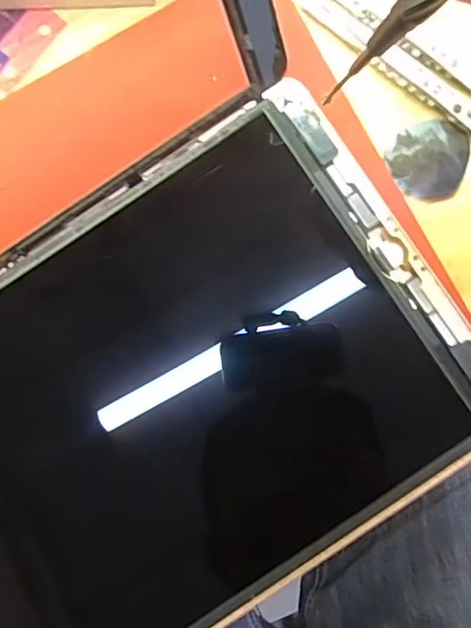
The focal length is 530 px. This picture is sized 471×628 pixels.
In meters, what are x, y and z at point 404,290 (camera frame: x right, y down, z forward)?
(0.069, -0.009, 0.217)

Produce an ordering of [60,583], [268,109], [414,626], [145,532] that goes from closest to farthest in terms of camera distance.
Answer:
[268,109] → [414,626] → [60,583] → [145,532]

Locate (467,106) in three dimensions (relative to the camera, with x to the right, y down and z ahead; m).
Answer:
(0.099, -0.088, 0.232)

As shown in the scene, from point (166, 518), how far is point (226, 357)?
2.723 ft

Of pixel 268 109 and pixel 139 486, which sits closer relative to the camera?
pixel 268 109

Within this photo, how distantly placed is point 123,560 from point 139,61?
1.095 metres

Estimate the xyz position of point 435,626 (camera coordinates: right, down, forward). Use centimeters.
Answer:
(14.4, 22.6, 37.1)

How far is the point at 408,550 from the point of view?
1.274 feet

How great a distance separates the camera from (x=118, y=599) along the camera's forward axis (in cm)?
108.0

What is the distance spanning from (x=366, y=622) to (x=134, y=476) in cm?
82.2

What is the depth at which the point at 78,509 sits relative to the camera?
106.6 cm

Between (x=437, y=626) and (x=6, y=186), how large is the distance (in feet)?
1.302

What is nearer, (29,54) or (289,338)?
(29,54)

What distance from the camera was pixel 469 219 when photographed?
232 millimetres

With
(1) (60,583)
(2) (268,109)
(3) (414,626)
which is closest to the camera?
(2) (268,109)

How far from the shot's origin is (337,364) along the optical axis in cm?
44.8

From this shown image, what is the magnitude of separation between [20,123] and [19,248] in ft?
0.188

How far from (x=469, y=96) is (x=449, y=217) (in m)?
0.051

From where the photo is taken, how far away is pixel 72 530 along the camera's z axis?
41.55 inches

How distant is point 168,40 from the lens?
0.786 feet

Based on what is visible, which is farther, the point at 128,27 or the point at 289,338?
the point at 289,338

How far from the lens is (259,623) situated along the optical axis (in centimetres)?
41.5

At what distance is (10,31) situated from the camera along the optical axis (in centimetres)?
24.1
